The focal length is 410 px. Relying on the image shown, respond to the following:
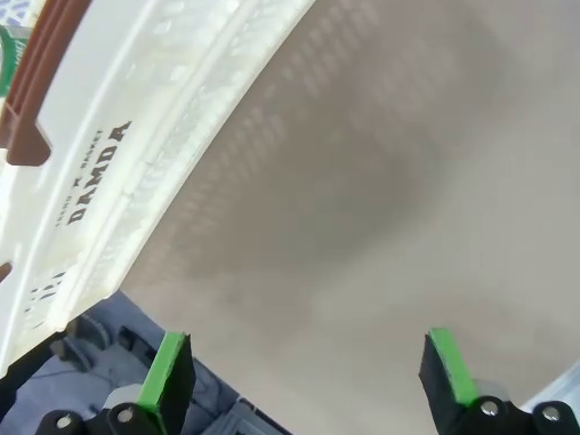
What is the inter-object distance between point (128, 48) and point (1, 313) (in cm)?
17.1

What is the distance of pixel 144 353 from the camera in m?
1.603

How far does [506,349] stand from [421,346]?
0.074m

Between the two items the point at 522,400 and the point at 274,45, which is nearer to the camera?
the point at 274,45

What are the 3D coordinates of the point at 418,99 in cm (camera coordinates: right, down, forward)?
(8.9, -8.1, 27.1)

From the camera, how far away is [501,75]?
249 mm

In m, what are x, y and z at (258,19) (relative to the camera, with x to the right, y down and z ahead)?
(-0.018, -0.117, 0.226)

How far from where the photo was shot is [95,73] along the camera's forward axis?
0.137 m

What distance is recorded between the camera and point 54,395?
1900mm

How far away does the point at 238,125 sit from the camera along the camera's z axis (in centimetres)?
31.2

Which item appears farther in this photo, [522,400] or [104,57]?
[522,400]

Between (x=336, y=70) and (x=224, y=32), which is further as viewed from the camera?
(x=336, y=70)

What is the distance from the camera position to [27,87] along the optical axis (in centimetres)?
11.5

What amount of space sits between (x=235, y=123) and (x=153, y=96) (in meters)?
0.114

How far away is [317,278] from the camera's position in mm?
330

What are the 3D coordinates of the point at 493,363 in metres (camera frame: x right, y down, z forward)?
(0.174, 0.123, 0.308)

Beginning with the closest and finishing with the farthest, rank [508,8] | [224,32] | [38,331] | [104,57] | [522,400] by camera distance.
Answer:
[104,57]
[224,32]
[508,8]
[38,331]
[522,400]

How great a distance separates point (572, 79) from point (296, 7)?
0.201 metres

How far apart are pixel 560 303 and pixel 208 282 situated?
0.988 ft

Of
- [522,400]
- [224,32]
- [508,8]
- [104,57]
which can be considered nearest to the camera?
[104,57]

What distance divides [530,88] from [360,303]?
0.688 feet

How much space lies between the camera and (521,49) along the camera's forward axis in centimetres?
24.0

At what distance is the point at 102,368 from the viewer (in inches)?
67.41
